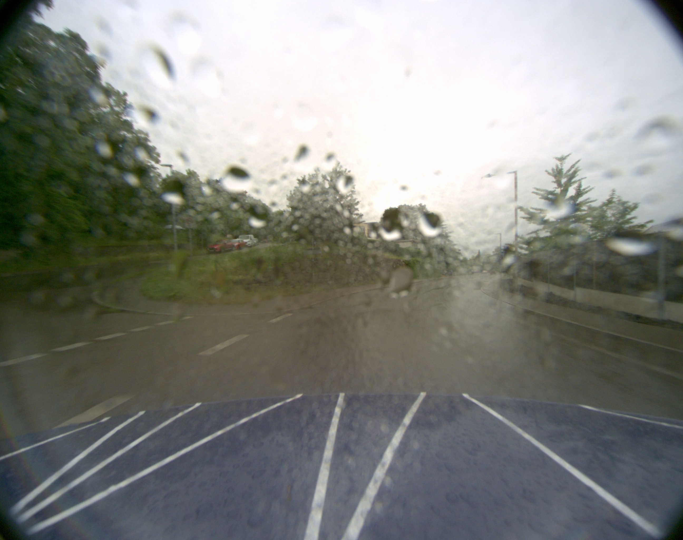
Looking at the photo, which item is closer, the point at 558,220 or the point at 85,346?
the point at 85,346

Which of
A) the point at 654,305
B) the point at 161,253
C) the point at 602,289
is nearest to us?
the point at 654,305

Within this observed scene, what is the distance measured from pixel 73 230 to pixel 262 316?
1773 cm

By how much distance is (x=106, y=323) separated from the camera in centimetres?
692

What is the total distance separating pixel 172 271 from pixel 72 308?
405 cm

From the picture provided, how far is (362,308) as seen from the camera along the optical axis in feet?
35.4

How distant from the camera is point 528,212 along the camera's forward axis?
18268 millimetres

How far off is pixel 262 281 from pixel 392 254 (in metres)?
29.2

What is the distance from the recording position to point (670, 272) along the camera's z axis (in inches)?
265

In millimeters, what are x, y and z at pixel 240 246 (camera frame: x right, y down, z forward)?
(-13926, -3558, 32759)

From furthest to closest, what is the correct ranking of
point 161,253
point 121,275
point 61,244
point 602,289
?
point 161,253 → point 61,244 → point 121,275 → point 602,289

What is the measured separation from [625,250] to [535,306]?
4.31 m

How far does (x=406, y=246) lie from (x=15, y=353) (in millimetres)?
63301

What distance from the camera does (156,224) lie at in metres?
25.5

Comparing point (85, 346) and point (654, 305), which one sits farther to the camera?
point (654, 305)

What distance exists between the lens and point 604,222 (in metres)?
9.97

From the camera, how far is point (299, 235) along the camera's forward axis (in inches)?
2006

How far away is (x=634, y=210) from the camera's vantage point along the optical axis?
986 centimetres

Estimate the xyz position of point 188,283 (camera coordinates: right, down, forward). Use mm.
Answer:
(-6910, 501, 10701)

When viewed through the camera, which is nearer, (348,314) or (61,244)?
(348,314)

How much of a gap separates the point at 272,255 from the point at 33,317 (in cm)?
980

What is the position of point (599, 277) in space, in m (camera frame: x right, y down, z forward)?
(9.99, 0.18, 9.35)

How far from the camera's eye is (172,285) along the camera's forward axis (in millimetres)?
10247
